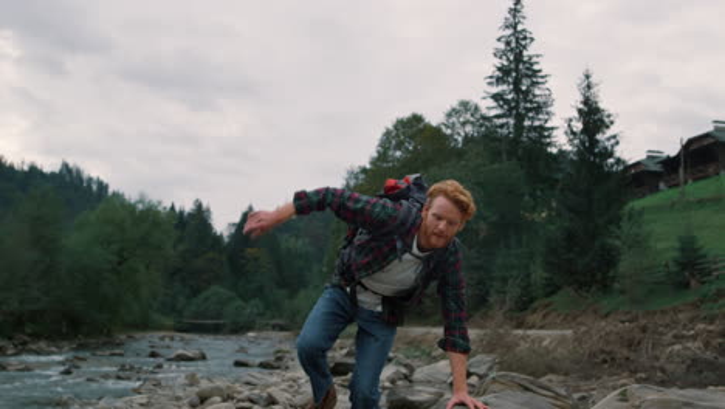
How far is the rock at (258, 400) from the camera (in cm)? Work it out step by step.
Opposite edges: (245, 398), (273, 400)
True size ~ 39.9 cm
Size in pixels = sqrt((273 - 245)**2 + (400 - 398)**2) = 28 px
Focal length ~ 610 px
Distance = focal length * true size / size in pixels = 610 * 39.9 / 28 = 869.2 cm
